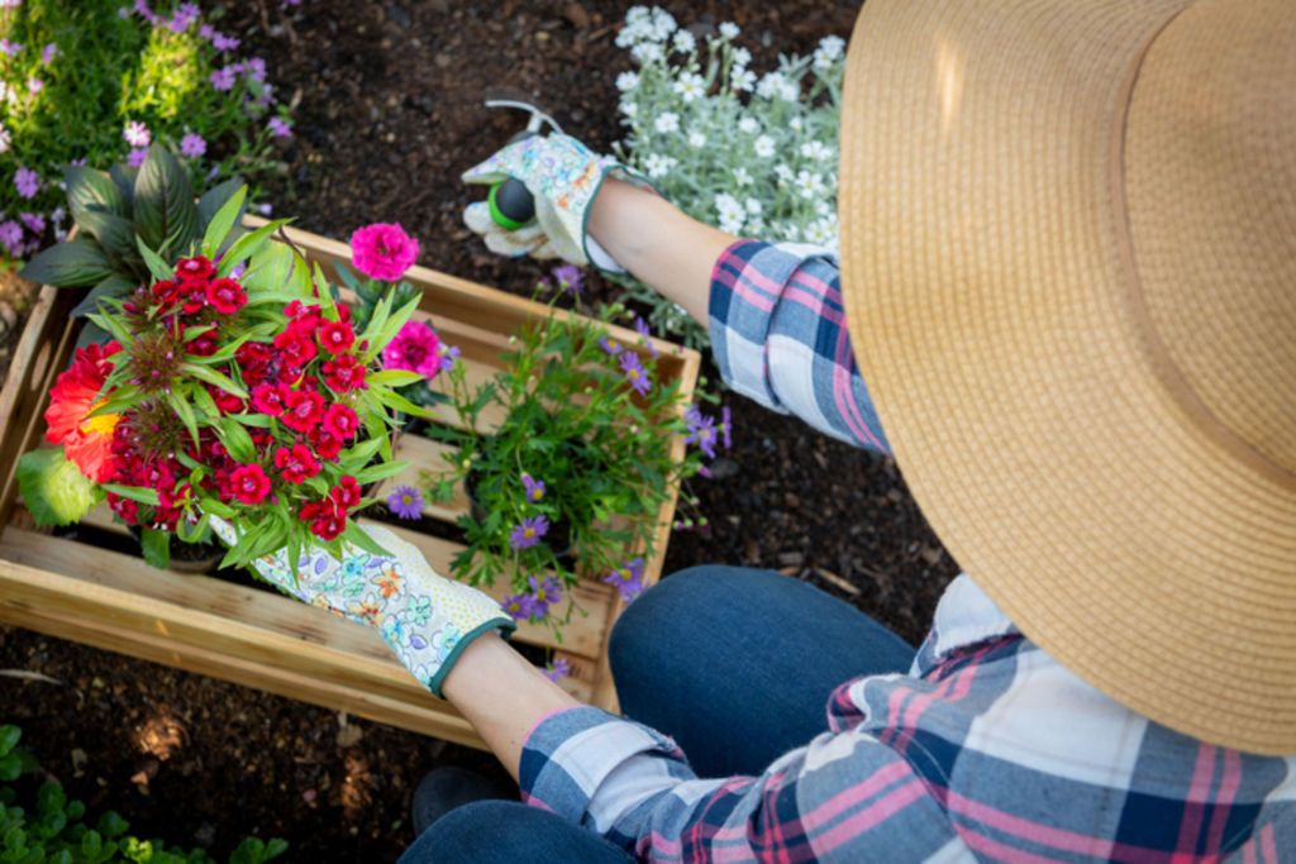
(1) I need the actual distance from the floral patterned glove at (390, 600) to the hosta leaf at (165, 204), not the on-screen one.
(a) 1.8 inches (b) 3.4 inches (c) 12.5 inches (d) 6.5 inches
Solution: c
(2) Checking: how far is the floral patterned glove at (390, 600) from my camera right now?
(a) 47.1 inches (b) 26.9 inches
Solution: b
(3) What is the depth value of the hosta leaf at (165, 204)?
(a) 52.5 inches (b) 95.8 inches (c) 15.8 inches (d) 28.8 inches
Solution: d
